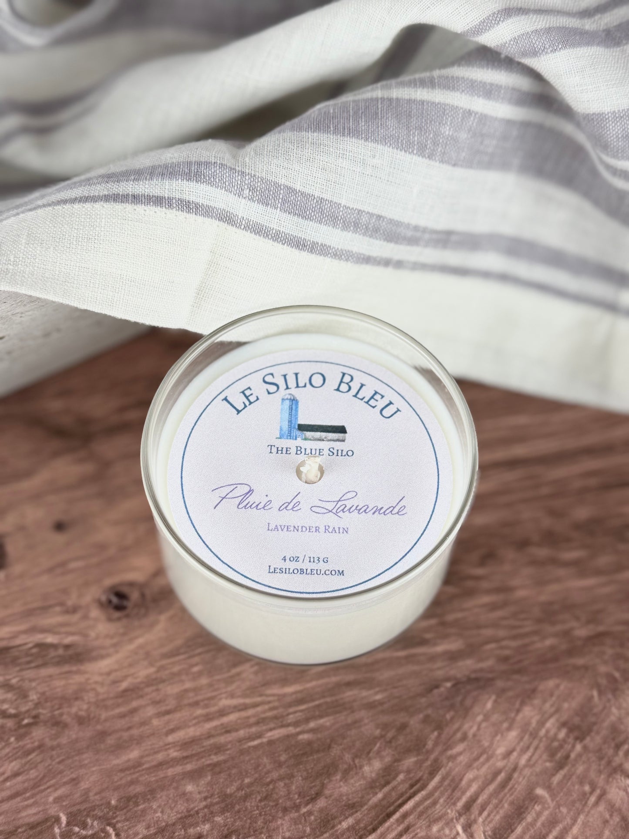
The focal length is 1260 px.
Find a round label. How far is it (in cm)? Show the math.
Pixel: (288, 511)
Endpoints: (168, 471), (449, 476)
Span in pixels = √((449 − 168)² + (476 − 471)²) = 281 px
Physical span ≈ 6.3 cm
Depth = focal length × physical span / span in pixels = 1260 × 6.3 / 281 = 28.2 cm
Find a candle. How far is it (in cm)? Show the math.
Pixel: (308, 480)
Endpoints: (295, 661), (318, 306)
Span in pixels = √((318 − 295)² + (661 − 306)²) = 356 px
Physical span ≈ 8.0 cm
Depth = focal length × physical span / span in pixels = 1260 × 8.0 / 356 = 28.3 cm
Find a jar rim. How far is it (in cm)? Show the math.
Pixel: (306, 310)
Endpoints: (142, 430), (477, 468)
Span in pixels = √((477 − 142)² + (468 − 430)²) = 337 px
Physical span ≈ 7.5 cm
Depth = focal length × physical span / span in pixels = 1260 × 7.5 / 337 = 28.0 cm
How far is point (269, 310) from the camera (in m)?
0.291
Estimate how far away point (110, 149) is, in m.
0.316
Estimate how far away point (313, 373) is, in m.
0.295
